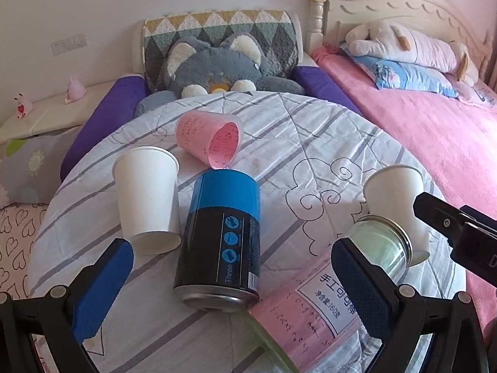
Question: Measuring each object's horizontal distance from the right edge of the image, which is closer, the pink cup or the pink-labelled jar?
Answer: the pink-labelled jar

Question: If the pink cup and the pink-labelled jar were accidentally swapped, on which side of the pink cup would the pink-labelled jar then be, left or right?
Answer: left

Question: Suppose a depth sensor read the pink cup as exactly as far away as the pink-labelled jar, and the reading for the pink-labelled jar was accurate. Was the reading for the pink cup too low or too high?
Answer: too low

